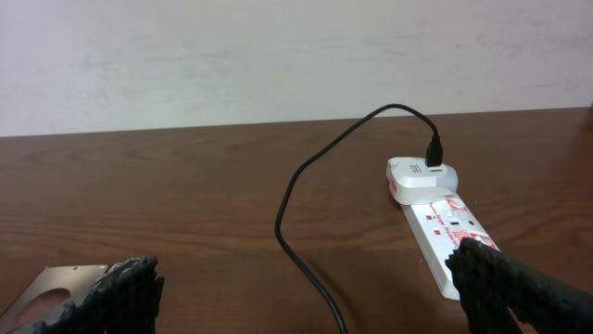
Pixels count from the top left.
1. When you look at this photo, can you tell me which of the two, the point at (x=520, y=304) or the point at (x=187, y=252), is positioned farther away from the camera that took it? Return JSON.
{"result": "point at (x=187, y=252)"}
2. what depth is the point at (x=180, y=131) at
(Unit: meters) Return JSON.
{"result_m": 0.612}
3. Tell me how far it is between the point at (x=187, y=252) and the point at (x=82, y=122). (Unit: meters) Return JSON.
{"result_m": 0.489}
4. How much larger is the depth of the point at (x=82, y=122) than that of the point at (x=491, y=233)? (Unit: meters) Return JSON.
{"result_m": 0.305}
